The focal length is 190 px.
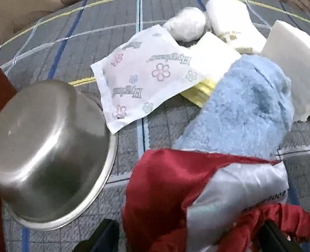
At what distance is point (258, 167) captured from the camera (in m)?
0.082

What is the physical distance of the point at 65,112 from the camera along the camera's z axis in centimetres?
11.4

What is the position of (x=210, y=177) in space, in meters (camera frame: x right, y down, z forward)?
(0.025, 0.023, 0.079)

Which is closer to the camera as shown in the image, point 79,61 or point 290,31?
point 290,31

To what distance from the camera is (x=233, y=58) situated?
0.527ft

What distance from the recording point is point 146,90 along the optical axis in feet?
0.471

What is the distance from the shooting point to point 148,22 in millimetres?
246

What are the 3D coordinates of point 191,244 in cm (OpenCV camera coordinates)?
(1.5, 5.1, 7.0)

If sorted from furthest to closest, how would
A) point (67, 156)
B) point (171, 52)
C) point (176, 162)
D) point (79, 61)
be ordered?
point (79, 61), point (171, 52), point (67, 156), point (176, 162)

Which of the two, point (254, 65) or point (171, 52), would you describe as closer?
point (254, 65)

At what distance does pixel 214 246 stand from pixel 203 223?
0.046 ft

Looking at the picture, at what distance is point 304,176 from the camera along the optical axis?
11.4 centimetres

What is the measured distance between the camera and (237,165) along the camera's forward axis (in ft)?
0.271

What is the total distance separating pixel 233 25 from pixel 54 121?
19.4cm

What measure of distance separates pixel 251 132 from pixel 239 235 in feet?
0.215

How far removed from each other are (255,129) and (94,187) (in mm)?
115

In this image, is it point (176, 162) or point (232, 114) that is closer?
point (176, 162)

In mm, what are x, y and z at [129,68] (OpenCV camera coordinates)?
(-23, -49, 156)

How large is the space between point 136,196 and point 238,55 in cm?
15.4

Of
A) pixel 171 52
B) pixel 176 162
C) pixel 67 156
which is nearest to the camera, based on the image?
pixel 176 162

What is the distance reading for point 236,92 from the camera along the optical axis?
0.356ft

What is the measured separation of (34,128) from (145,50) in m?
0.106

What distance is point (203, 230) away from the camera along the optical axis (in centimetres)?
7.1
